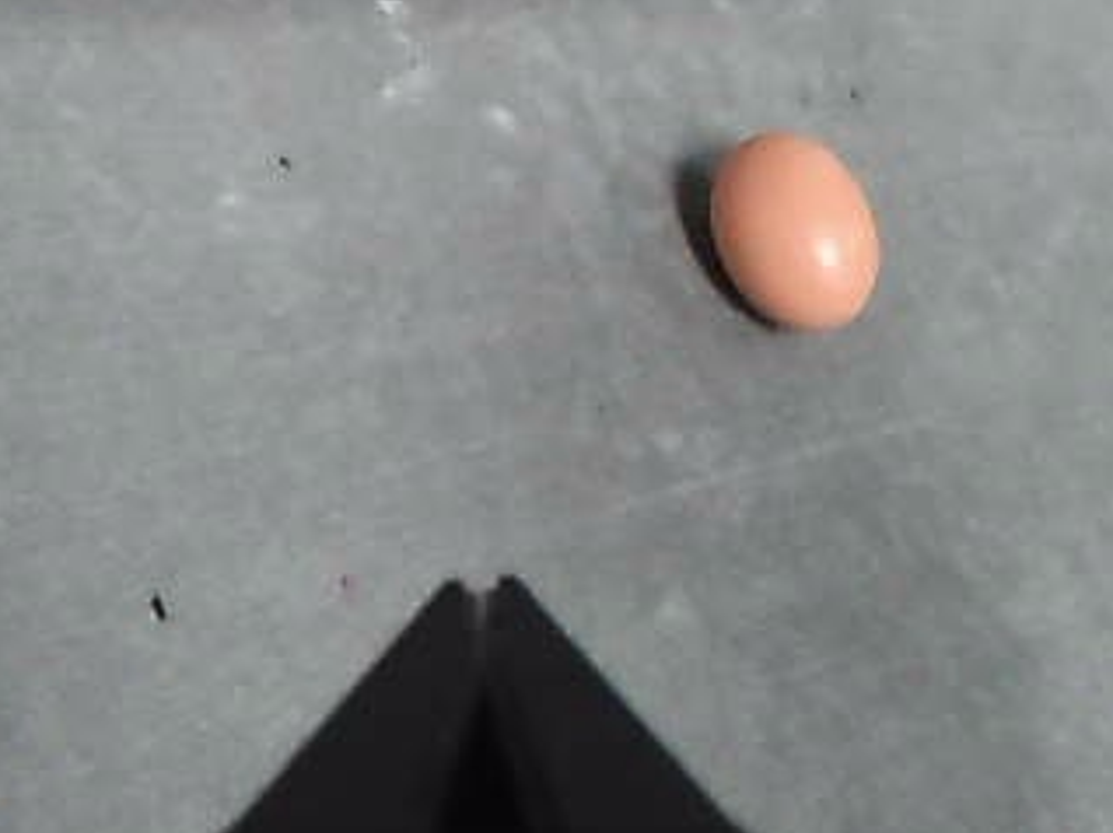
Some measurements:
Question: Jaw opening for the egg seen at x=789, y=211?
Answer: 0.047 m

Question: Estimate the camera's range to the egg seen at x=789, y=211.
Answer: 0.446 m

